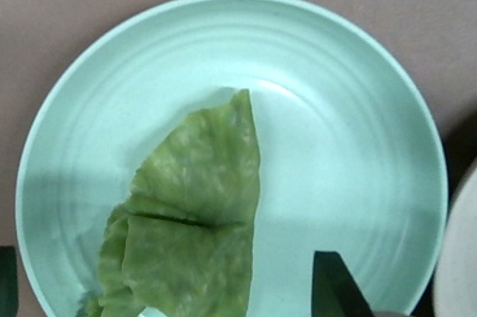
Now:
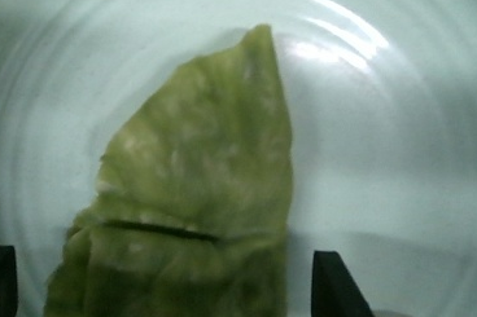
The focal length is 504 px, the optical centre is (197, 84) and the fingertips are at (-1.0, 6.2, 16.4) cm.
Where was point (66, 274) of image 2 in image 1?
[110, 246]
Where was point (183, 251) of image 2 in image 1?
[187, 233]
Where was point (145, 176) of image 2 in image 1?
[165, 183]
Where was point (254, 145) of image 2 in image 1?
[236, 165]
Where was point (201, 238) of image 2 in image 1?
[199, 225]
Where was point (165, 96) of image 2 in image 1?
[180, 132]
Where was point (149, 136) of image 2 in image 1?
[169, 158]
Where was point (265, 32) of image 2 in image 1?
[245, 94]
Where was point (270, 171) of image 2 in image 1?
[245, 182]
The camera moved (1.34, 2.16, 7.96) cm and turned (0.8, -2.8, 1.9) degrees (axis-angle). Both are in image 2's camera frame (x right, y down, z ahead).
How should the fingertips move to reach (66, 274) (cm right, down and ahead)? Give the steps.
In image 1: (110, 246)
Lens distortion: small
Corrected for the turn = (110, 246) rotated by (-0.8, 2.8, -1.9) degrees = (140, 255)
Parallax in x = 140 - 66 = 74 px
Pixels from centre = 140 - 197 = -57 px
Depth = (focal length * move right - pixels from centre * move ahead) / parallax = (504 * 1.34 - (-57) * 7.96) / 74 = (675.36 - (-453.72)) / 74 = 1129.08 / 74 = 15.3 cm
Right of the camera = (x - centre x) * depth / focal length = (66 - 197) * 15.3 / 504 = -4.0 cm
Down from the camera = (y - centre y) * depth / focal length = (274 - 84) * 15.3 / 504 = 5.8 cm
Offset = (right, down, depth) - fingertips = (-4.0, 5.8, 15.3) - (-1.0, 6.2, 16.4) = (-3.0, -0.4, -1.1) cm
Is that point where the fingertips would close? maybe
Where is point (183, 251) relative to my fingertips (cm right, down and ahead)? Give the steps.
In image 1: (187, 233)
Lens distortion: small
Corrected for the turn = (187, 233) rotated by (-0.8, 2.8, -1.9) degrees = (217, 241)
Parallax in x = 217 - 183 = 34 px
Pixels from centre = 217 - 197 = 20 px
Depth = (focal length * move right - pixels from centre * move ahead) / parallax = (504 * 1.34 - 20 * 7.96) / 34 = (675.36 - 159.2) / 34 = 516.16 / 34 = 15.2 cm
Right of the camera = (x - centre x) * depth / focal length = (183 - 197) * 15.2 / 504 = -0.4 cm
Down from the camera = (y - centre y) * depth / focal length = (251 - 84) * 15.2 / 504 = 5.0 cm
Offset = (right, down, depth) - fingertips = (-0.4, 5.0, 15.2) - (-1.0, 6.2, 16.4) = (0.6, -1.2, -1.2) cm
Is that point where the fingertips would close? maybe
